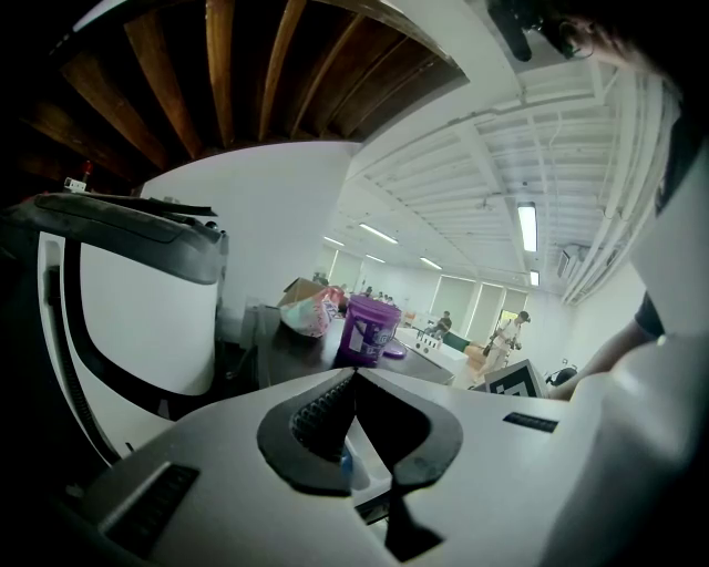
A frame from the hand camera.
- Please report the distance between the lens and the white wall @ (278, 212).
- Approx. 1.36 metres
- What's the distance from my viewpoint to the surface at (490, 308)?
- Approx. 4.29 metres
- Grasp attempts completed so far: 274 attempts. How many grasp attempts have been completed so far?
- A total of 274 grasp attempts have been completed so far.
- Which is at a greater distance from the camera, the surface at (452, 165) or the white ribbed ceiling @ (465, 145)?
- The surface at (452, 165)
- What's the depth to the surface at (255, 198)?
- Approx. 1.21 metres
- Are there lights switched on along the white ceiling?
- Yes, they are lit.
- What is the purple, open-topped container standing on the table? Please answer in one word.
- Bucket
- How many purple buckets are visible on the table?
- There is one purple bucket on the table.
